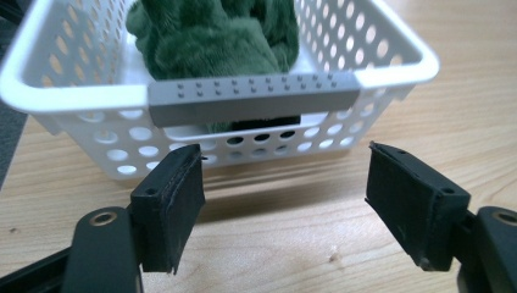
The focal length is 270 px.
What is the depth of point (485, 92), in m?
0.235
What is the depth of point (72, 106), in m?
0.087
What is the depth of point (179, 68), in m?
0.133
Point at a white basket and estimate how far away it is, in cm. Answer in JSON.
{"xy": [76, 81], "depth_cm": 13.2}
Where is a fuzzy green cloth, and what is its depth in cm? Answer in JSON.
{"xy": [205, 38], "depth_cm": 12.8}
